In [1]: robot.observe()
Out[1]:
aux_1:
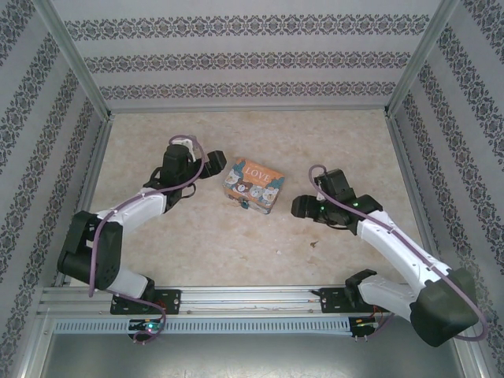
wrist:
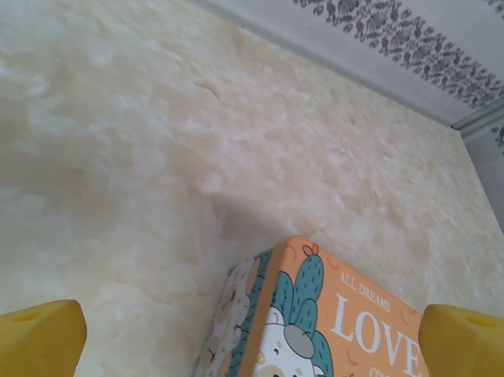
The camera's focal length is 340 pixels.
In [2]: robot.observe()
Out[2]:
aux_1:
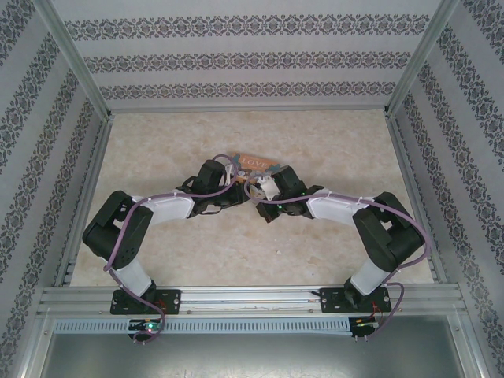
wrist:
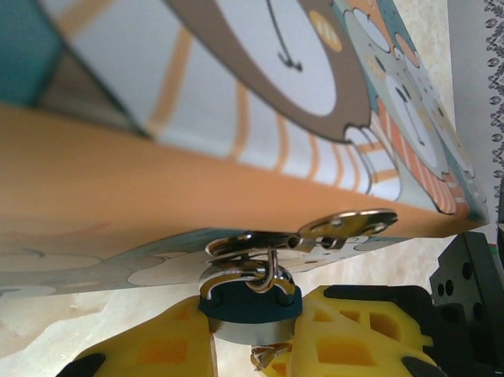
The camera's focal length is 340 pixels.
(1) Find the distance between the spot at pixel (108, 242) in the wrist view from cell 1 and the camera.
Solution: It's about 21.9 centimetres away.
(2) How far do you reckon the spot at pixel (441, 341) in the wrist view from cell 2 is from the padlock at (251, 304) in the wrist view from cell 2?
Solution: 7.5 centimetres
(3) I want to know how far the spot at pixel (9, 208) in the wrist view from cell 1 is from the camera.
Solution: Somewhere near 19.5 centimetres.
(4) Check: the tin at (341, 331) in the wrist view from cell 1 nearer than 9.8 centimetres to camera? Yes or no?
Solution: No
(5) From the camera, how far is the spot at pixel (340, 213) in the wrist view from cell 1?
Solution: The camera is 36.7 centimetres from the spot at pixel (340, 213) in the wrist view from cell 1.
